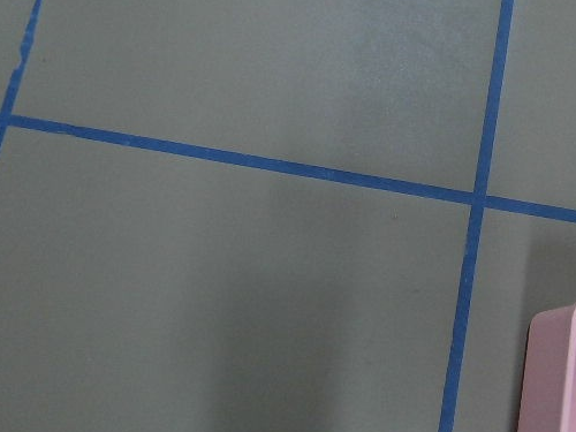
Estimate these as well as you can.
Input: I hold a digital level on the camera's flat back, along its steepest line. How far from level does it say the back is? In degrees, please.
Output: 12
